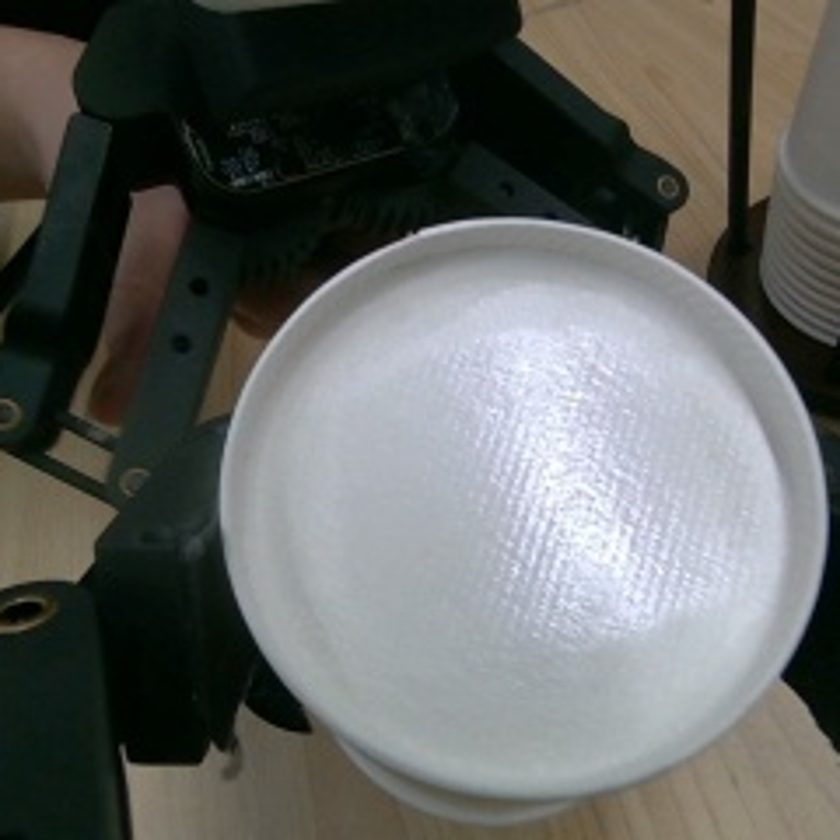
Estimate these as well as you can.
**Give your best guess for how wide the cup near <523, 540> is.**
6 centimetres.

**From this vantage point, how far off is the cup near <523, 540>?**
7 centimetres.

